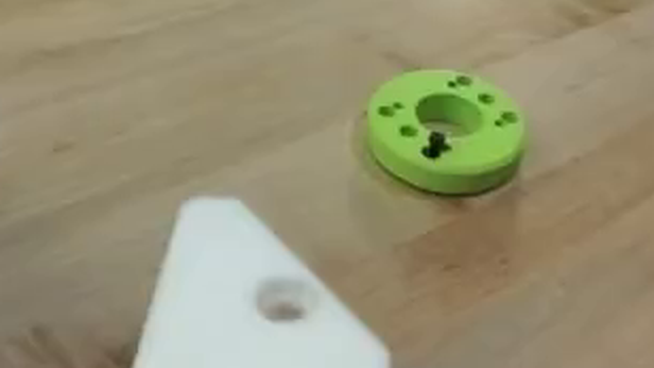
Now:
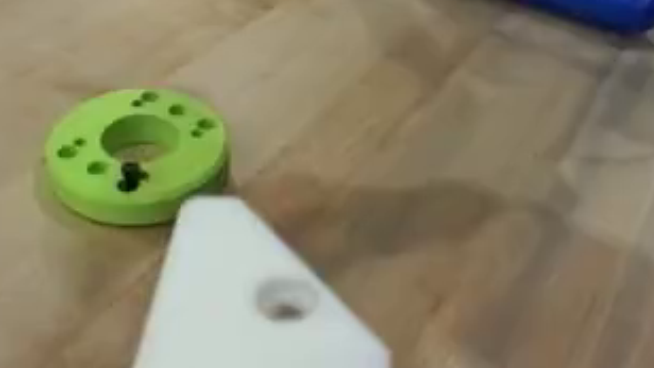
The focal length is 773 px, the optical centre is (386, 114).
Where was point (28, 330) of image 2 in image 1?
[326, 250]
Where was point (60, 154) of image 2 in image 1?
[380, 111]
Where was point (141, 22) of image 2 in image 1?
[466, 15]
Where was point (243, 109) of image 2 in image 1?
[544, 112]
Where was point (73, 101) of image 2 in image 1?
[398, 69]
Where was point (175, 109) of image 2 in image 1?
[484, 97]
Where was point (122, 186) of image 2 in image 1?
[426, 152]
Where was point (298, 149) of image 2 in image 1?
[588, 163]
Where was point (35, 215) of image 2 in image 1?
[348, 158]
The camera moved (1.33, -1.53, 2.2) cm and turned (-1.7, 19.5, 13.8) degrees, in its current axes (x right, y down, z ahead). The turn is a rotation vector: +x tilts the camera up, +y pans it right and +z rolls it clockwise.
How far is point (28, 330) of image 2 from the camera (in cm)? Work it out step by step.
In image 1: (326, 250)
Lens distortion: small
With the camera's turn undone = (326, 250) rotated by (1.7, -19.5, -13.8) degrees = (83, 281)
Disparity in x = 83 - 28 = 55 px
Pixels from centre = 83 - 386 = -303 px
Depth = (focal length × move right - pixels from centre × move ahead) / disparity = (773 × 1.33 - (-303) × 2.2) / 55 = (1028.09 - (-666.6)) / 55 = 1694.69 / 55 = 30.8 cm
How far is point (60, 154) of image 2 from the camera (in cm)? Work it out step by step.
In image 1: (380, 111)
Lens distortion: small
With the camera's turn undone = (380, 111) rotated by (1.7, -19.5, -13.8) degrees = (105, 122)
Disparity in x = 105 - 60 = 45 px
Pixels from centre = 105 - 386 = -281 px
Depth = (focal length × move right - pixels from centre × move ahead) / disparity = (773 × 1.33 - (-281) × 2.2) / 45 = (1028.09 - (-618.2)) / 45 = 1646.29 / 45 = 36.6 cm
